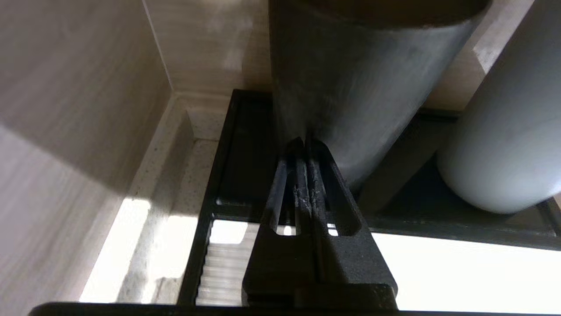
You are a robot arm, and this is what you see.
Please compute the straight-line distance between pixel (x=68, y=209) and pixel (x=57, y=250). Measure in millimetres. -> 19
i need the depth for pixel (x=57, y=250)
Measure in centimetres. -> 13.1
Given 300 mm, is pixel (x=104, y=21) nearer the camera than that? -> Yes.
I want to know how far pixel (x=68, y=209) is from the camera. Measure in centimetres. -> 13.5
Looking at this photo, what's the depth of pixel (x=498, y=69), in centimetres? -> 13.4
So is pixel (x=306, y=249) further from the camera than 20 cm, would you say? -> No.
